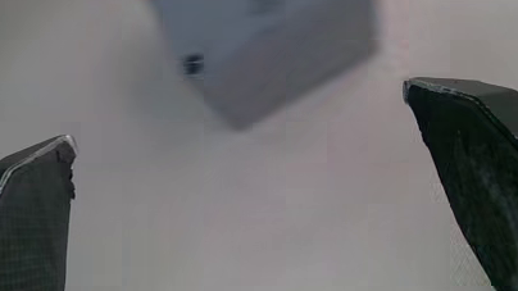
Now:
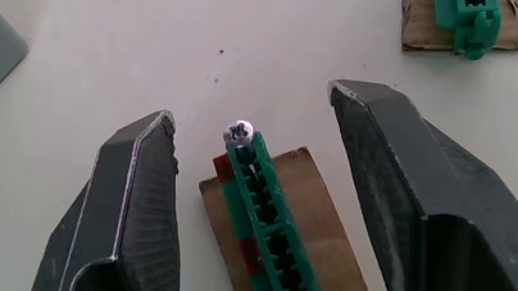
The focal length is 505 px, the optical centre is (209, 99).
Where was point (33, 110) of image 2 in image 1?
[354, 135]
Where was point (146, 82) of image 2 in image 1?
hidden
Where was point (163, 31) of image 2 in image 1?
hidden
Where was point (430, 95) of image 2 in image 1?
out of view
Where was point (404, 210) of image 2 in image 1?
on the gripper
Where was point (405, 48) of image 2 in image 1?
out of view
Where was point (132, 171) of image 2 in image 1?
on the gripper
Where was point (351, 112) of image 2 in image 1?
on the gripper
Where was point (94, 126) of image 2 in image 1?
[399, 163]
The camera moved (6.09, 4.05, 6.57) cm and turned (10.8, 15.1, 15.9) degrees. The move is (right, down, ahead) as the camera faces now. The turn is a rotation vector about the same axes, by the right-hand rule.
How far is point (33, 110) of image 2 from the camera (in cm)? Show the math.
Match in image 1: (354, 135)
Lens distortion: small
Without the rotation = (354, 135) rotated by (-10.8, -15.1, -15.9) degrees = (238, 206)
Disparity in x = 238 - 33 = 205 px
Pixels from centre = 238 - 209 = 29 px
Depth = (focal length * move right - pixels from centre * move ahead) / disparity = (505 * 6.09 - 29 * 6.57) / 205 = (3075.45 - 190.53) / 205 = 2884.92 / 205 = 14.1 cm
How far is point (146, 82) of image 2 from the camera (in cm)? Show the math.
Match in image 1: hidden, so can't triangulate
Depth ~ 13.7 cm
